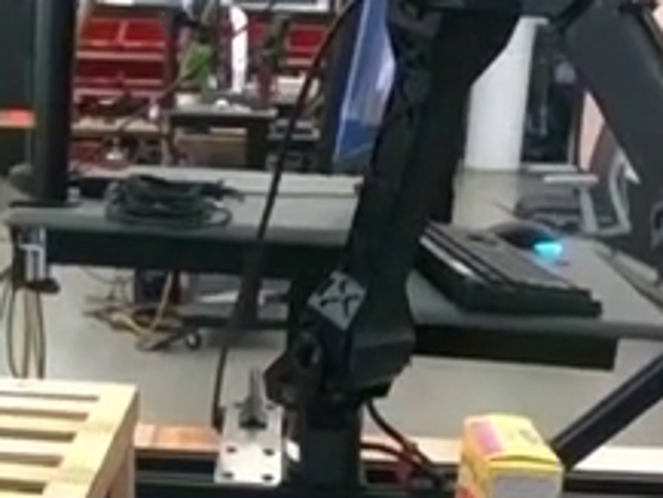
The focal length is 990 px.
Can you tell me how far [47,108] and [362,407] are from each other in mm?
670

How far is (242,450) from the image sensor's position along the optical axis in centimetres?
79.7

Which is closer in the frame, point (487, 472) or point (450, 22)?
point (487, 472)

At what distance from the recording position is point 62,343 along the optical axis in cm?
374.0

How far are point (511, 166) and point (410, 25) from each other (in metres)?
4.91

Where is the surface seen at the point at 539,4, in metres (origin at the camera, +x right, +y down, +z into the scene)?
(0.111, -0.131, 0.579)

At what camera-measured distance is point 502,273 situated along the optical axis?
120.2 cm

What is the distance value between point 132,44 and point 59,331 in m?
1.69

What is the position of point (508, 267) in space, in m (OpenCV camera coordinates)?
(0.213, 0.026, 1.250)

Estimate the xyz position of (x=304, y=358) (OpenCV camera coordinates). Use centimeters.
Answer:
(-2.2, 8.5, 75.4)

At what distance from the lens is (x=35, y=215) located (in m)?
1.20

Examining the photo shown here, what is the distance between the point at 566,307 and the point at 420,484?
0.46 meters

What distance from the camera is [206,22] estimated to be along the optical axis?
4.80 meters

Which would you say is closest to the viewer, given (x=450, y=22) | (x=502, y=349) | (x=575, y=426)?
(x=450, y=22)

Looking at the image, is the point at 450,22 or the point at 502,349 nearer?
the point at 450,22

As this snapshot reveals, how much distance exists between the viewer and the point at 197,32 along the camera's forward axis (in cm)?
483.5

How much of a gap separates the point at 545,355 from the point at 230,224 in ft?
1.28

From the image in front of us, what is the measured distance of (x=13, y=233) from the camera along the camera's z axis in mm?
1203

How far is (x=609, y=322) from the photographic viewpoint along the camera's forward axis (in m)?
1.14

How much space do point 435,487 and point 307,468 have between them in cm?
9.8

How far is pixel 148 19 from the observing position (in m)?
4.91

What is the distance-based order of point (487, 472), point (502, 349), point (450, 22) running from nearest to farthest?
point (487, 472), point (450, 22), point (502, 349)
